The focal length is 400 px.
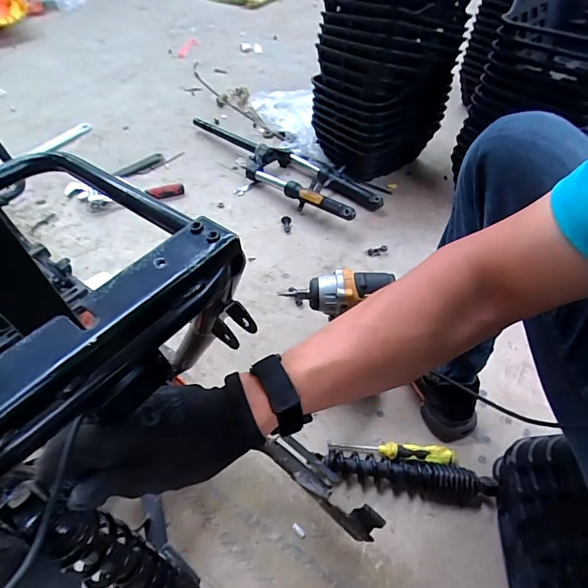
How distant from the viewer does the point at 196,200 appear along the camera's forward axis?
3.686ft

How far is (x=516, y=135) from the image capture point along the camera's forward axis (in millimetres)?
384

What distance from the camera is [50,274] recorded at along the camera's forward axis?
2.574 ft

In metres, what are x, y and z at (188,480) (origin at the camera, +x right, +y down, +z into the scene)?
(-0.078, 0.138, 0.294)

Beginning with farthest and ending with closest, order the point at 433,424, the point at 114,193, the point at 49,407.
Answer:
the point at 433,424, the point at 114,193, the point at 49,407

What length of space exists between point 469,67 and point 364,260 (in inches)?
39.84

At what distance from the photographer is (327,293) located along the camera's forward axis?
1.827 ft

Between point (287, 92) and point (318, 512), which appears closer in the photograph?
point (318, 512)

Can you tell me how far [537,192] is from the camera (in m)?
0.38

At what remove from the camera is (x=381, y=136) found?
104.0 centimetres

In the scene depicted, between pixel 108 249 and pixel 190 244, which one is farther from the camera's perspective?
pixel 108 249

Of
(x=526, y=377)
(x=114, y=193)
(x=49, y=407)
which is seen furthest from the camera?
(x=526, y=377)

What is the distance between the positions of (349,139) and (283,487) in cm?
88.7

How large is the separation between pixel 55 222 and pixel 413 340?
105.0cm

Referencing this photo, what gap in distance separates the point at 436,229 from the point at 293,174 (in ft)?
1.51

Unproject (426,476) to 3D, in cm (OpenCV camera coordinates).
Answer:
(20.4, 28.2, 60.3)

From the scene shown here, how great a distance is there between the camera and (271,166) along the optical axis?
1.22 m

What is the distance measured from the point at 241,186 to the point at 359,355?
952mm

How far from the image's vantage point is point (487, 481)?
591mm

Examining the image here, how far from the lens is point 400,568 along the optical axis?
0.55 metres

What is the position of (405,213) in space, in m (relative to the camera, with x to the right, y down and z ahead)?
(0.306, -0.220, 1.090)

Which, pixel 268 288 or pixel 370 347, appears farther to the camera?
pixel 268 288

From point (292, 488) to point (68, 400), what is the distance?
1.589ft
